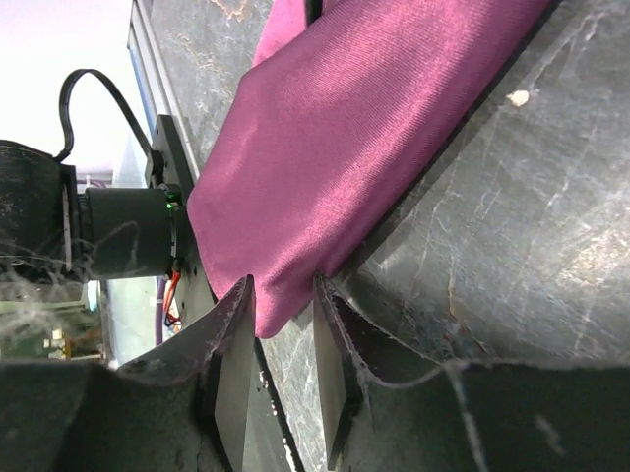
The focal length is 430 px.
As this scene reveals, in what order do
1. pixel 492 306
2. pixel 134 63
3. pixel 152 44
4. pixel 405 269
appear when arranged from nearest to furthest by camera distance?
pixel 492 306 → pixel 405 269 → pixel 152 44 → pixel 134 63

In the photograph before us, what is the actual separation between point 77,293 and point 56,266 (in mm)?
27

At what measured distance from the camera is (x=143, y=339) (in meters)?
0.459

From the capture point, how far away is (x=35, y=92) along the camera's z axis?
1.606 feet

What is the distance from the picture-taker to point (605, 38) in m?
0.083

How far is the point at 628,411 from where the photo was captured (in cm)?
3.3

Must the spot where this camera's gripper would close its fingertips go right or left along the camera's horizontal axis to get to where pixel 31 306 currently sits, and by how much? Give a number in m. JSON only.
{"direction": "left", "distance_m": 0.156}

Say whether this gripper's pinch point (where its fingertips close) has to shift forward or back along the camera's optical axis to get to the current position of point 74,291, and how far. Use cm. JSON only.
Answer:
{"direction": "forward", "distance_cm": 9.6}

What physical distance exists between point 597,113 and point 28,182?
25.5cm

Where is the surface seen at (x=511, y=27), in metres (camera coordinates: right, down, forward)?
(0.039, -0.042, 0.087)

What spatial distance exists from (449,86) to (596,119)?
2.9cm

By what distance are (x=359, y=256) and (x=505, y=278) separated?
53 mm

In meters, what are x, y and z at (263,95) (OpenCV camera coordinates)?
(-0.019, -0.050, 0.151)

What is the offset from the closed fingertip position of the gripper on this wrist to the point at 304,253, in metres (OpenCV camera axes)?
(0.008, -0.012, -0.007)

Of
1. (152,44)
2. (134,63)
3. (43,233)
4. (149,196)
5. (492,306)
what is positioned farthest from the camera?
(134,63)

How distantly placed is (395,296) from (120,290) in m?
0.550

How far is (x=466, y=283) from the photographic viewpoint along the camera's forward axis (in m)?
0.110

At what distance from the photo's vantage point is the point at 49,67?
1.550 feet

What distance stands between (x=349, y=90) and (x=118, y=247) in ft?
0.664

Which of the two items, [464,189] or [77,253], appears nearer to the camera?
[464,189]

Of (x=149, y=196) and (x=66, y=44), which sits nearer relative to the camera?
(x=149, y=196)

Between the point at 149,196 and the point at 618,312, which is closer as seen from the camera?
the point at 618,312

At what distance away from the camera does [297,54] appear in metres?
0.131

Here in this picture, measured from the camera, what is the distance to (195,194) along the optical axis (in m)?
0.203

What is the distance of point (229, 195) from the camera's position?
179 mm

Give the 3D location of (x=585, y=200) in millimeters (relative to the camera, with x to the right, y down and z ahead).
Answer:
(53, -7, 86)

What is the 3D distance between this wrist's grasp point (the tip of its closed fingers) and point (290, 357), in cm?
5.3
